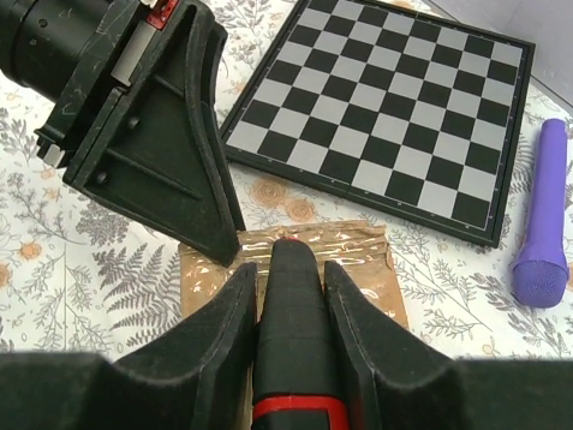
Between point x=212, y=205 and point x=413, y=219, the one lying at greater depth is point x=413, y=219.
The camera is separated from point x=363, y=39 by 601mm.
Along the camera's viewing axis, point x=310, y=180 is 495mm out.
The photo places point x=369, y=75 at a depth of 569mm.
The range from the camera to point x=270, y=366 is 95mm.
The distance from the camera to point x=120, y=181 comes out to 221mm.
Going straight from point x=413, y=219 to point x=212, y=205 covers 299mm.
